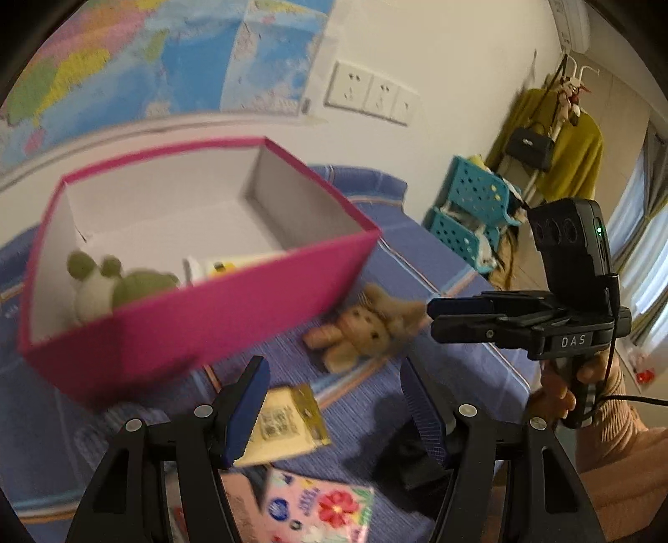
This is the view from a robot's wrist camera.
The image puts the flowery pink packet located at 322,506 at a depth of 12.3 cm.
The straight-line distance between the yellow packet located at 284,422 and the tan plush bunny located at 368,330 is 11.3 cm.
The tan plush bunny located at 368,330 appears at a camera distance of 23.4 cm.
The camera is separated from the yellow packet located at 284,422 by 15.9 cm.
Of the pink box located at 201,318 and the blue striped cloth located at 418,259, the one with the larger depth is the blue striped cloth.
